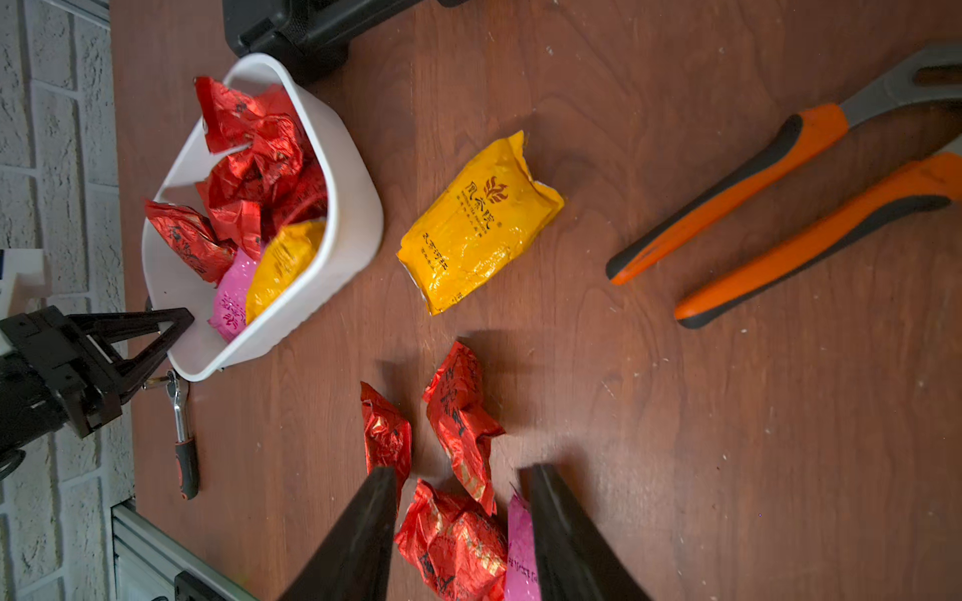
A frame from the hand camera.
Does a 10cm opening suffice to grasp the yellow tea bag at pixel (x=479, y=226) across its width?

yes

What distance is the red tea bag at pixel (x=466, y=428) from the camera at? (Unit: cm) Roughly is fine. Tell me briefly.

The red tea bag at pixel (x=466, y=428) is at a depth of 19cm.

Measure longest side of the yellow tea bag at pixel (x=479, y=226). (Unit: cm) Roughly is fine. Tell me briefly.

From one end to the other, the yellow tea bag at pixel (x=479, y=226) is roughly 10cm.

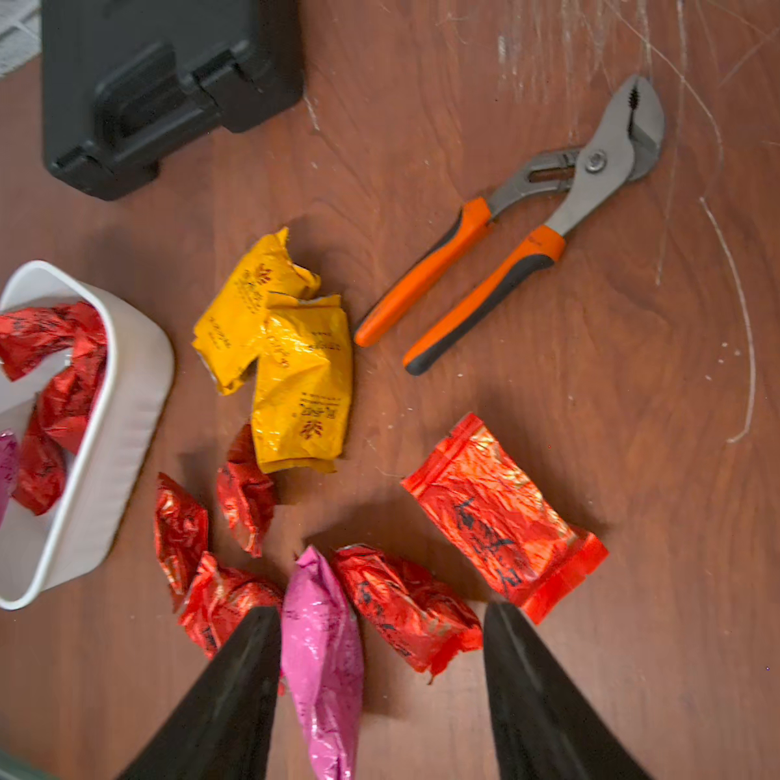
What distance is the white plastic storage box from the camera at? (Unit: cm) Roughly is fine. Tell me briefly.

The white plastic storage box is at a depth of 32cm.

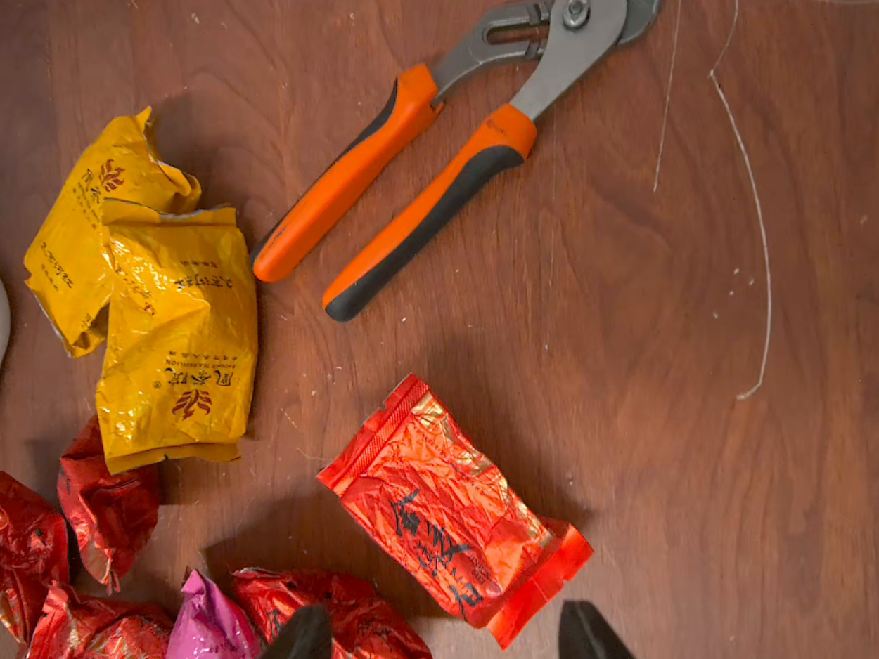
What distance is the red tea bag at pixel (x=425, y=493) from the camera at? (Unit: cm) Roughly is fine. Tell me briefly.

The red tea bag at pixel (x=425, y=493) is at a depth of 18cm.

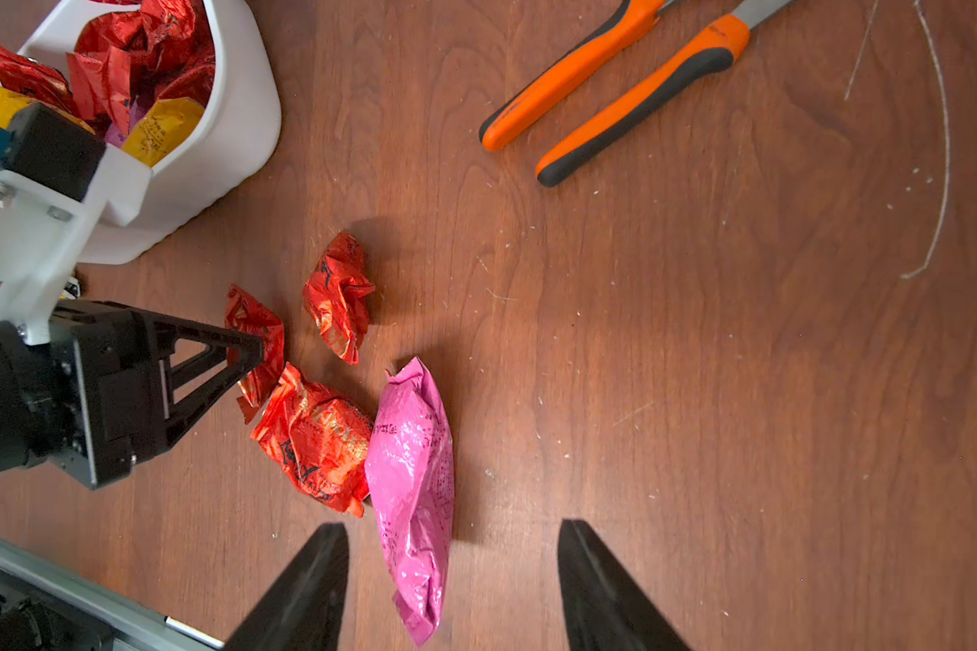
What distance is the yellow packet at pixel (x=169, y=123) from the camera at? (Unit: cm) Roughly is fine. Tell me briefly.

The yellow packet at pixel (x=169, y=123) is at a depth of 25cm.

